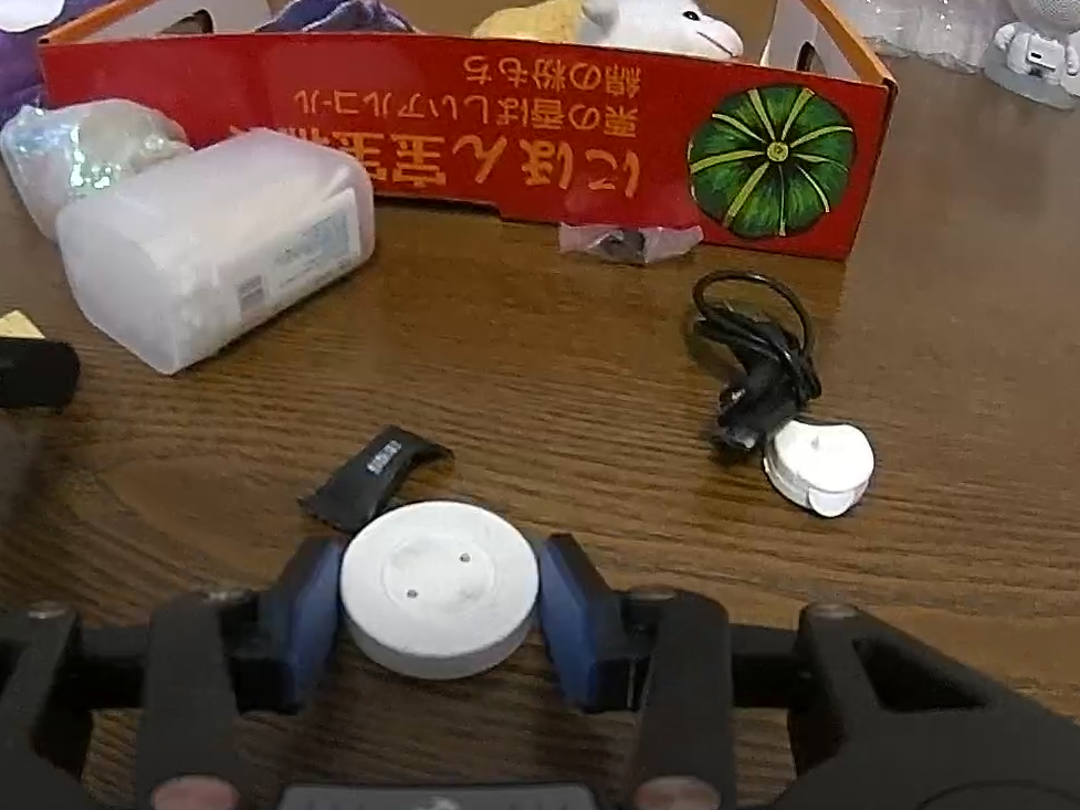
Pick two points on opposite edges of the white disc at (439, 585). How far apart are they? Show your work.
Actual size ≈ 3.4 cm
Edge pixels: (439, 500), (439, 681)
Size in the image = 681 − 500 = 181 px
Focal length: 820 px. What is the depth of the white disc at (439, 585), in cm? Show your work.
Distance = focal length × actual size ÷ size in the image = 820 × 3.4 ÷ 181 = 15.4 cm
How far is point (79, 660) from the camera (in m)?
0.08
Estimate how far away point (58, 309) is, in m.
0.26
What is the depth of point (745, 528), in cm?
18.1
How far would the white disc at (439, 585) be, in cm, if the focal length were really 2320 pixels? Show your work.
Distance = focal length × actual size ÷ size in the image = 2320 × 3.4 ÷ 181 = 43.6 cm
